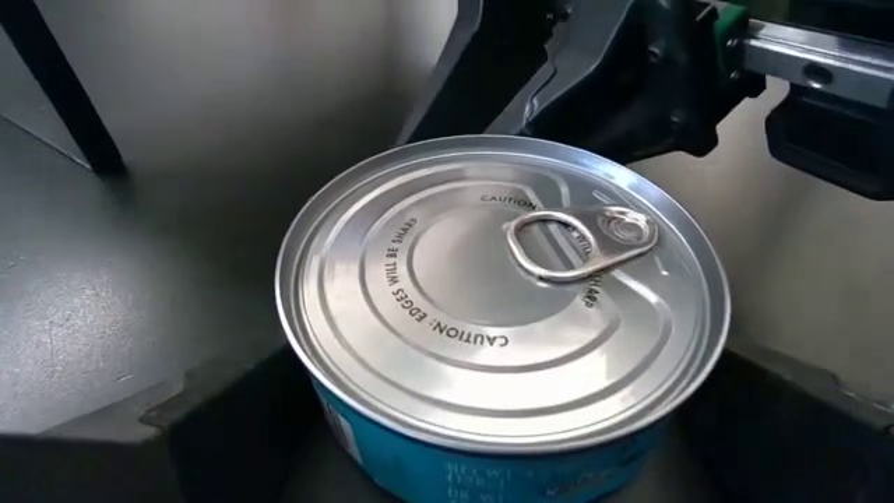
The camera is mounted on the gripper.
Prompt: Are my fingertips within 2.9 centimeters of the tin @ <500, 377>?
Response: no

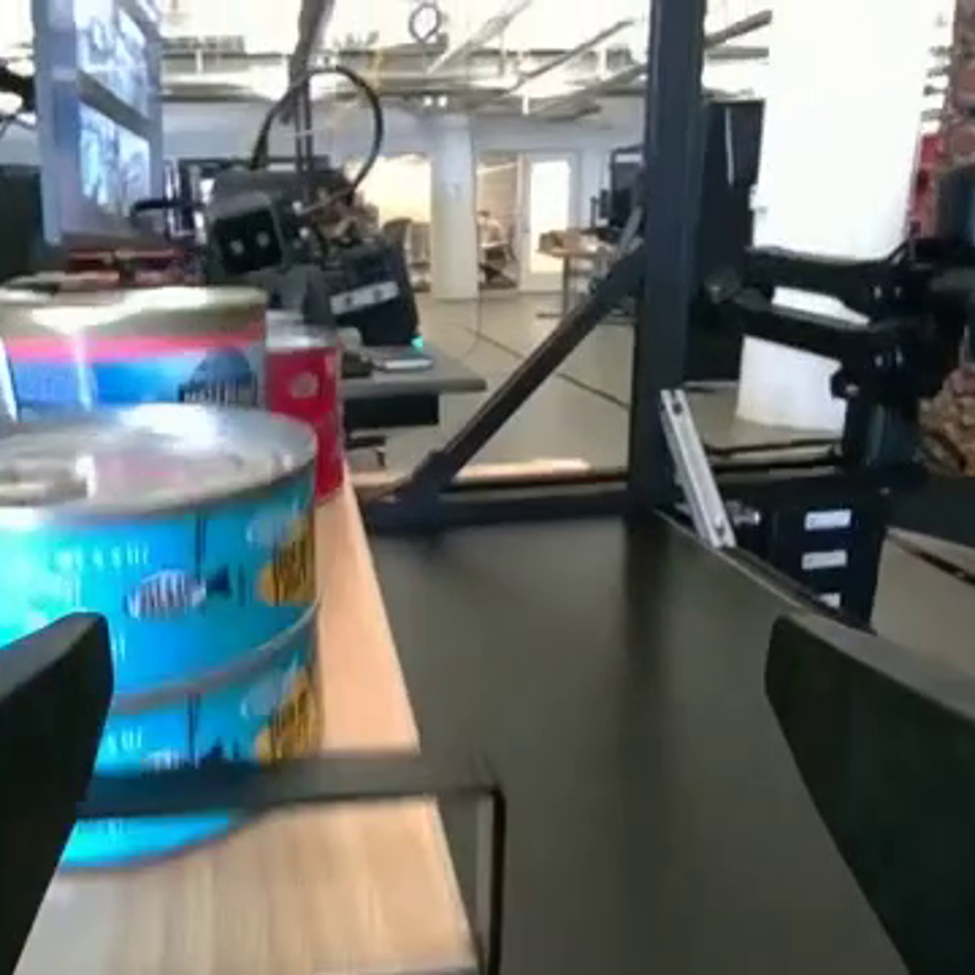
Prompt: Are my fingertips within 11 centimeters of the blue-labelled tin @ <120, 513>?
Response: yes

